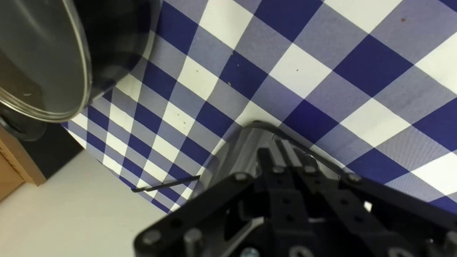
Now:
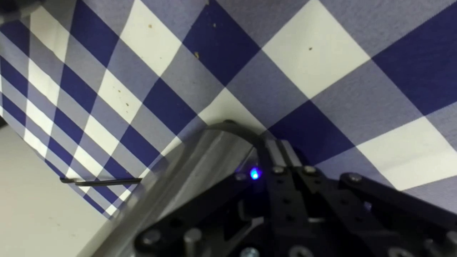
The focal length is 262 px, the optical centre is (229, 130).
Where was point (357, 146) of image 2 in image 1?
[340, 122]
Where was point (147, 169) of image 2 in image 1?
[202, 167]
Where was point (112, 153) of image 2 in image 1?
[174, 160]
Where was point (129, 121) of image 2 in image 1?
[186, 134]
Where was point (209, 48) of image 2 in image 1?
[236, 78]
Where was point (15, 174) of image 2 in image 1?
[89, 196]
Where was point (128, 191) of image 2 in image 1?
[189, 188]
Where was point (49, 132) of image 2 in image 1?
[124, 154]
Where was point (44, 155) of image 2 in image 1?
[119, 172]
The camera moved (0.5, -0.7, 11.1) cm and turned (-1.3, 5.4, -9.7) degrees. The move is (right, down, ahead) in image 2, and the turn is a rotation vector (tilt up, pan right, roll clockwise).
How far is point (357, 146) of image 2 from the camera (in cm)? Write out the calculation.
Match in image 1: (340, 122)
Lens distortion: small
Corrected for the turn = (340, 122) rotated by (1.3, -5.4, 9.7) degrees = (312, 133)
Parallax in x = 312 - 357 = -45 px
Pixels from centre = 312 - 229 = 83 px
Depth = (focal length · move right - pixels from centre · move ahead) / parallax = (262 · 0.5 - 83 · 11.1) / (-45) = (131 - 921.3) / (-45) = -790.3 / (-45) = 17.6 cm
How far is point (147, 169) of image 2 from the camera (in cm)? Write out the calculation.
Match in image 1: (202, 167)
Lens distortion: small
Corrected for the turn = (202, 167) rotated by (1.3, -5.4, 9.7) degrees = (171, 154)
Parallax in x = 171 - 147 = 24 px
Pixels from centre = 171 - 229 = -58 px
Depth = (focal length · move right - pixels from centre · move ahead) / parallax = (262 · 0.5 - (-58) · 11.1) / 24 = (131 - (-643.8)) / 24 = 774.8 / 24 = 32.3 cm
